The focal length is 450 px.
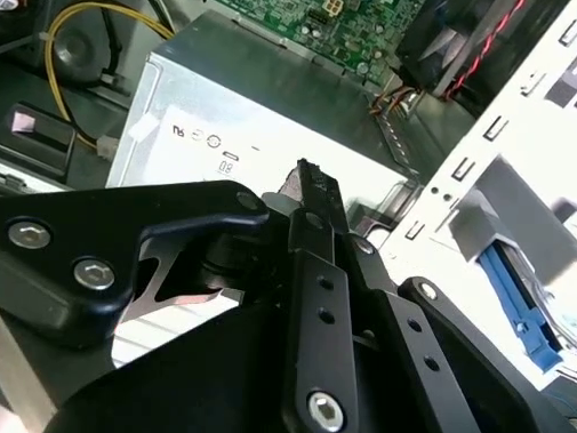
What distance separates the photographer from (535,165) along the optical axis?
381mm

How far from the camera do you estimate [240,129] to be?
211 mm

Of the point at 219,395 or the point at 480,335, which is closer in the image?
the point at 219,395

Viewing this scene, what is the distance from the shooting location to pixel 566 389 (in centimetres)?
169.7

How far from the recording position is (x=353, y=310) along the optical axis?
111 millimetres

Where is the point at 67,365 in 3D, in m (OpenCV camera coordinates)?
(-0.036, 0.024, 0.072)

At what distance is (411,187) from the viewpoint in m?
0.23

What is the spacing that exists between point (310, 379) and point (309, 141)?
0.16 m

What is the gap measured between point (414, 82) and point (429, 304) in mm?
170

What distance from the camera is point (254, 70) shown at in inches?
9.76

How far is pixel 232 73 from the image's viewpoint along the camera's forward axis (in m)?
0.22

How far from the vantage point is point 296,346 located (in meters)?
0.07

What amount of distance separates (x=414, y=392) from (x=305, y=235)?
49mm

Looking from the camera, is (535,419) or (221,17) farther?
(221,17)

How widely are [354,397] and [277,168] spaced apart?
0.525 ft

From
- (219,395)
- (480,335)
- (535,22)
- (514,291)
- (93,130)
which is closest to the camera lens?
(219,395)

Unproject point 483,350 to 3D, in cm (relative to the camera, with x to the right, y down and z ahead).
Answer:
(4.5, 3.1, 10.4)

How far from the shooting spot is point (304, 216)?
12.6cm

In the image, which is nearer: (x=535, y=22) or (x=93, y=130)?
(x=535, y=22)

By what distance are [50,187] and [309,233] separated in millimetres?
160

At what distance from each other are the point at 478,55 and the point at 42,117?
0.20 m

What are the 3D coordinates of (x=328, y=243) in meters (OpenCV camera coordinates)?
(0.010, 0.007, 0.118)

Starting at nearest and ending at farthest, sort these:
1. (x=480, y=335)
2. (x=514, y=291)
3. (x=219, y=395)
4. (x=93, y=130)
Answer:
(x=219, y=395) → (x=480, y=335) → (x=93, y=130) → (x=514, y=291)
